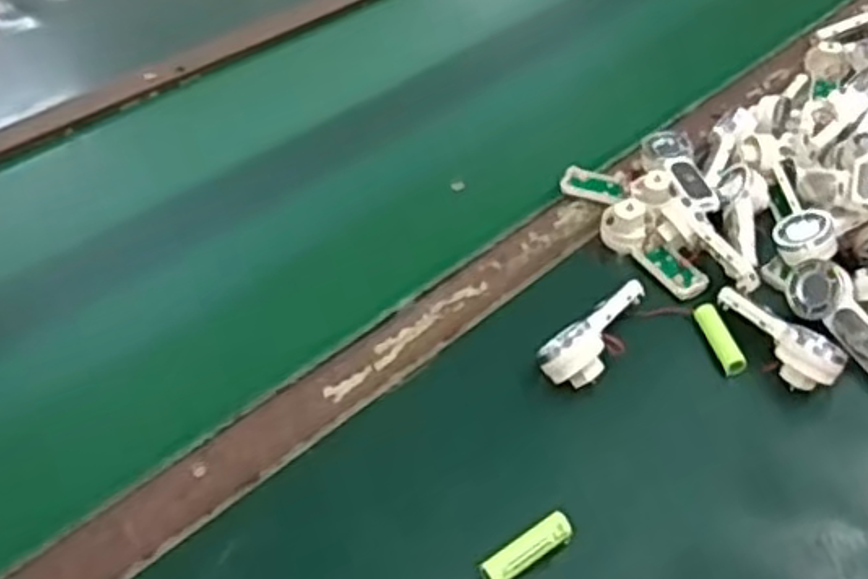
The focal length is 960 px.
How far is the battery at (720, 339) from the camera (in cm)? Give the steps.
Edge pixels: (700, 303), (740, 374)
True span ≈ 5.1 cm
Span in the image = √((740 − 700)² + (374 − 303)²) = 81 px
Depth = focal length × true span ÷ span in the image = 960 × 5.1 ÷ 81 = 60.4 cm
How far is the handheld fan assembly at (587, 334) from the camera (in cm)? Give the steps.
Edge pixels: (538, 367), (644, 288)
True span ≈ 8.3 cm
Span in the image = √((644 − 538)² + (367 − 288)²) = 132 px
Depth = focal length × true span ÷ span in the image = 960 × 8.3 ÷ 132 = 60.4 cm
